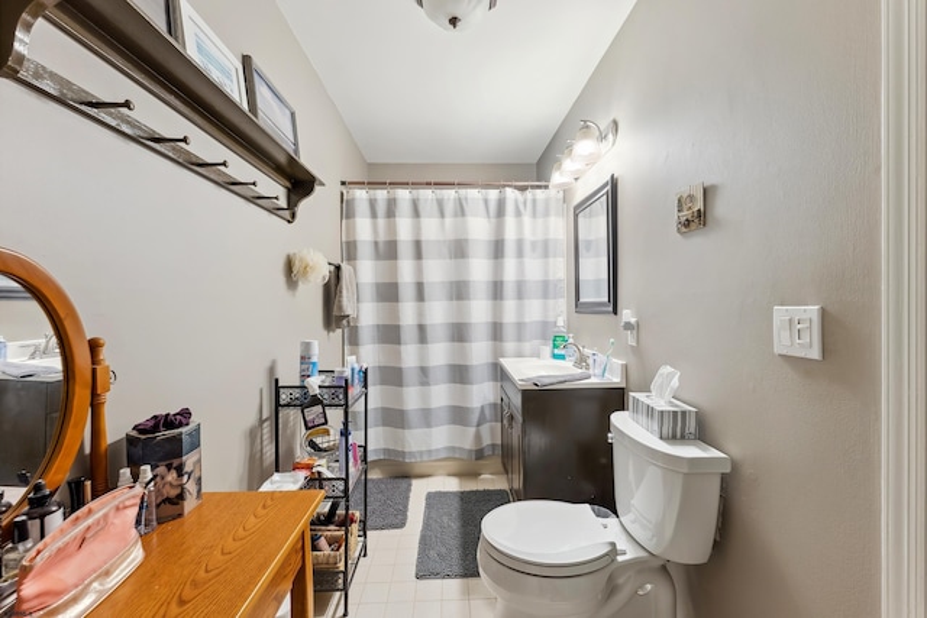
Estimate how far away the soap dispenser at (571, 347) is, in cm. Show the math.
Edge pixels: (573, 334), (570, 361)
Real size ≈ 16.8 cm
Apparent size = √((573 - 570)² + (361 - 334)²) = 27 px
Focal length ≈ 390 px
Depth = focal length · real size / apparent size = 390 · 16.8 / 27 = 242.7 cm
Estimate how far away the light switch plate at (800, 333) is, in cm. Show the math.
Edge pixels: (797, 305), (797, 357)
Real size ≈ 11.3 cm
Apparent size = 357 - 305 = 52 px
Depth = focal length · real size / apparent size = 390 · 11.3 / 52 = 84.8 cm
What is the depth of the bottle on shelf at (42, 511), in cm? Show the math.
Edge pixels: (41, 478), (41, 540)
Real size ≈ 9.1 cm
Apparent size = 540 - 478 = 62 px
Depth = focal length · real size / apparent size = 390 · 9.1 / 62 = 57.2 cm
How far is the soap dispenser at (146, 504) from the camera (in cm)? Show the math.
Edge pixels: (146, 464), (147, 533)
Real size ≈ 13.6 cm
Apparent size = √((147 - 146)² + (533 - 464)²) = 69 px
Depth = focal length · real size / apparent size = 390 · 13.6 / 69 = 76.9 cm
